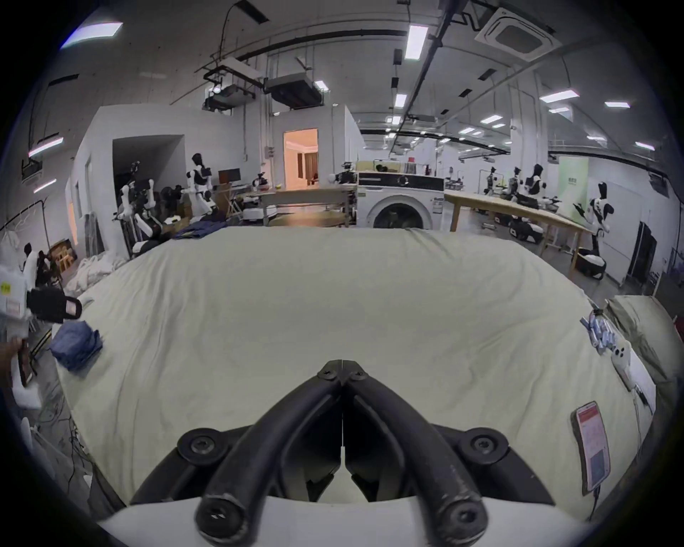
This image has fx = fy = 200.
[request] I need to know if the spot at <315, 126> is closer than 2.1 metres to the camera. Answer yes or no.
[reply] No.
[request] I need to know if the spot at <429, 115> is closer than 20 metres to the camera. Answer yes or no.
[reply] Yes.
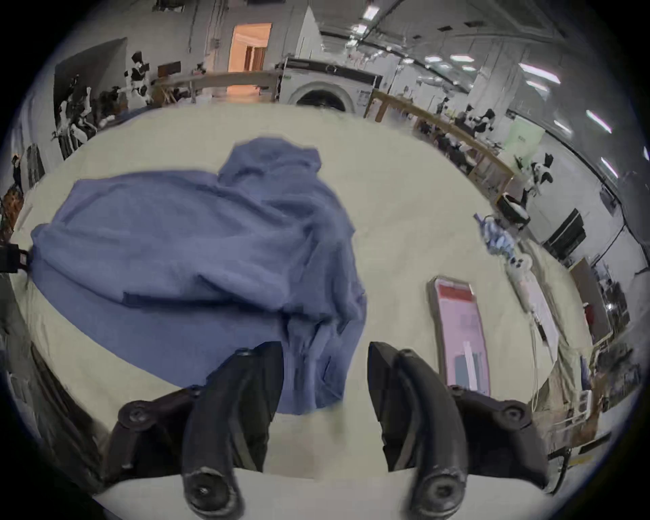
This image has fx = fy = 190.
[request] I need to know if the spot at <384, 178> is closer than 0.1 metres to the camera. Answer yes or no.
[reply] No.
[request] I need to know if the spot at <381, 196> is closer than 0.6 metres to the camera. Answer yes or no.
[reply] Yes.
